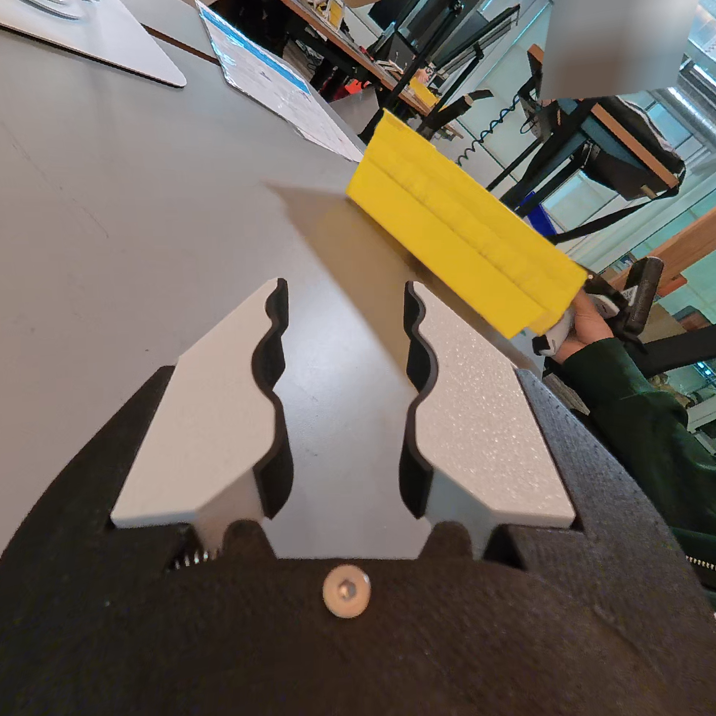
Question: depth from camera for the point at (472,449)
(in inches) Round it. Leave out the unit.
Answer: 3

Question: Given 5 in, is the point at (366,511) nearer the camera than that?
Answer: no

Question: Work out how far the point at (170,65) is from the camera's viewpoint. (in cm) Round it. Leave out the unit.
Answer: 37

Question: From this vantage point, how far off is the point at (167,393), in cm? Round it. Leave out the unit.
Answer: 9

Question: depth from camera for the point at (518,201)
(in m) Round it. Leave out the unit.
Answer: 1.66

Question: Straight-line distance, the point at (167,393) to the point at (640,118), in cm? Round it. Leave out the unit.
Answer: 190

